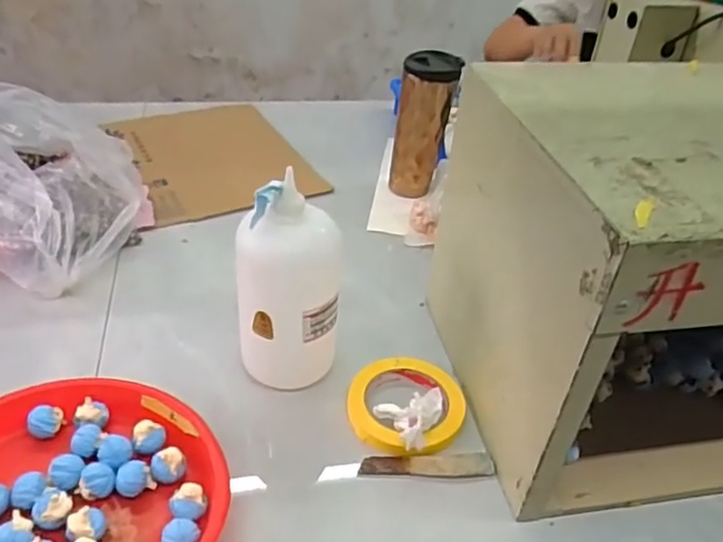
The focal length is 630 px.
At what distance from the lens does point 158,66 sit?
2051 mm

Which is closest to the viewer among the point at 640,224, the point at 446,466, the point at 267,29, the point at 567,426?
the point at 640,224

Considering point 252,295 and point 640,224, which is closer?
point 640,224

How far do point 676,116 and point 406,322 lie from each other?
0.336 m

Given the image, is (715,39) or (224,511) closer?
(224,511)

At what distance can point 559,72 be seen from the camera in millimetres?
555

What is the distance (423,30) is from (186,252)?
1582mm

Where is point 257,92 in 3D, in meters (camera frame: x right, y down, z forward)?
(-0.356, -0.611, 2.150)

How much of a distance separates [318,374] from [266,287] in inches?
4.84

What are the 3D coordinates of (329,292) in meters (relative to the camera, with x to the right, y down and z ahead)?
(-0.029, 0.019, 0.565)

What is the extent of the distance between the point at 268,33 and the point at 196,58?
248 millimetres

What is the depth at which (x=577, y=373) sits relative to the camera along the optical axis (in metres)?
0.412

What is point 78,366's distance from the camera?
0.614 meters

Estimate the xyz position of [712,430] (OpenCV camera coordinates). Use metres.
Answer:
(0.339, 0.153, 0.606)

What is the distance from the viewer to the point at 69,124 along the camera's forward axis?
65.5 cm

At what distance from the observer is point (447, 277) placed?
2.127 ft

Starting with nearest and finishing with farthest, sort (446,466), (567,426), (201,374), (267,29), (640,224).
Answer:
1. (640,224)
2. (567,426)
3. (446,466)
4. (201,374)
5. (267,29)

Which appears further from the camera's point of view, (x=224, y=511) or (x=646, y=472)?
(x=646, y=472)

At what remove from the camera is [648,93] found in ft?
1.787

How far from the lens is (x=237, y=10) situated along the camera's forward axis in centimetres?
200.7

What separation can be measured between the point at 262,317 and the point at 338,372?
11.6cm

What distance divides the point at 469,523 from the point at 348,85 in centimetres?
184.2

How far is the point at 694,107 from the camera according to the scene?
0.527 m
